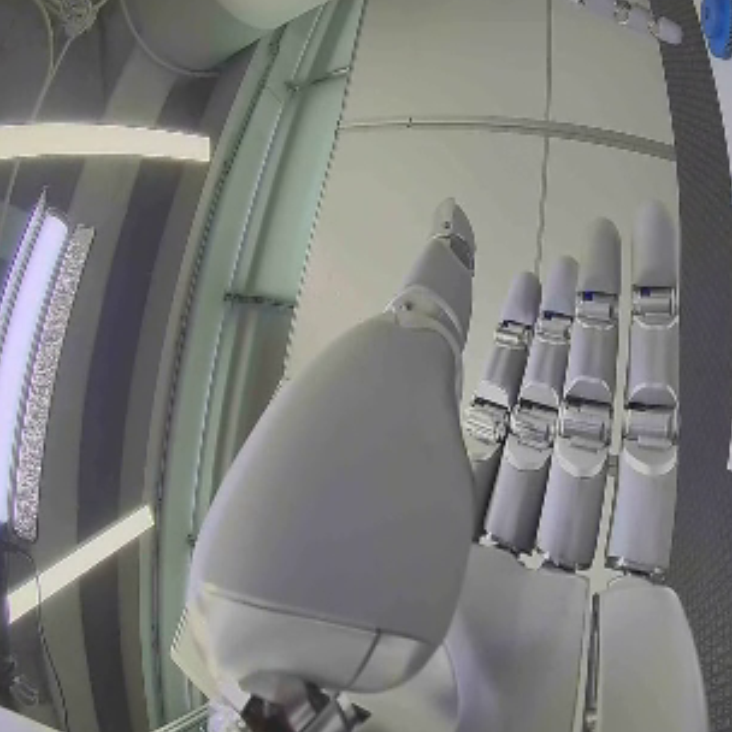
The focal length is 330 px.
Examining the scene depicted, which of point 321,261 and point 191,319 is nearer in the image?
point 321,261

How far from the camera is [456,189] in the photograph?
1.000 meters

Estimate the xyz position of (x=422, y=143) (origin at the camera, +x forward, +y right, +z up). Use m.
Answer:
(1.061, 0.188, 0.641)

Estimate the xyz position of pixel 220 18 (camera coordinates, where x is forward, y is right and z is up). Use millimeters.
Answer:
(1330, -866, 1492)

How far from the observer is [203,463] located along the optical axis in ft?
6.845

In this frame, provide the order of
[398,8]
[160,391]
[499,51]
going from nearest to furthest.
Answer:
1. [499,51]
2. [398,8]
3. [160,391]

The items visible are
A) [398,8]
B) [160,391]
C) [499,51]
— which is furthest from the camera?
[160,391]

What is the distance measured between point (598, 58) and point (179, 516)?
9.756 feet

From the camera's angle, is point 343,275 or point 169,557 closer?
point 343,275

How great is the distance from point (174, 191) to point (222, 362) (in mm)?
1037

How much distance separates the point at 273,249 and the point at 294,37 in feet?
3.948

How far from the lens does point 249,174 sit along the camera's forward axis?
1.890 meters

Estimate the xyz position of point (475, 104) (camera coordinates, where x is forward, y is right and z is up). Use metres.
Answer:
(0.973, 0.367, 0.745)

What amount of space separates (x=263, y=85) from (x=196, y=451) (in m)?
1.923

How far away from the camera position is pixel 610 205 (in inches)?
30.74

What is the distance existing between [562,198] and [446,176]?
391 millimetres

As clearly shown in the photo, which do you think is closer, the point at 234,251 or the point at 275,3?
the point at 275,3

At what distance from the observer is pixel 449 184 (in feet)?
3.325

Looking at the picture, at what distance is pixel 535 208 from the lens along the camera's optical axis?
2.909 feet

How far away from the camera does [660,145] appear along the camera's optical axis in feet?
2.253

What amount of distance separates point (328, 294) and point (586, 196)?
932 mm

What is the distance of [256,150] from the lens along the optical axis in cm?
186.6

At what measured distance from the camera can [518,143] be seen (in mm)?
909
